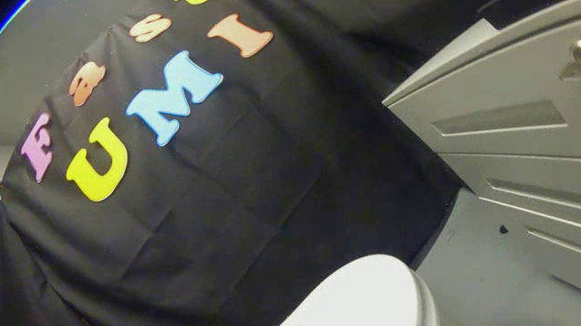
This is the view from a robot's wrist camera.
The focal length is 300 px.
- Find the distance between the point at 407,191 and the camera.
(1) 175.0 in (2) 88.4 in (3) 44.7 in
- (3)
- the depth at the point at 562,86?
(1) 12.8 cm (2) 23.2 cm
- (1)
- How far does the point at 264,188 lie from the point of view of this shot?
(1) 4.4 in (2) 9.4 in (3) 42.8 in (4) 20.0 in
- (3)
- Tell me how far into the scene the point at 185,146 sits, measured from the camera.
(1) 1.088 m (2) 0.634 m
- (1)
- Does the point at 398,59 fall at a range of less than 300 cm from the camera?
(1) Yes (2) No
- (1)
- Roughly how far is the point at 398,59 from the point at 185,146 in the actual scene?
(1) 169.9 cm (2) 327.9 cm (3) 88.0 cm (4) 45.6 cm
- (3)
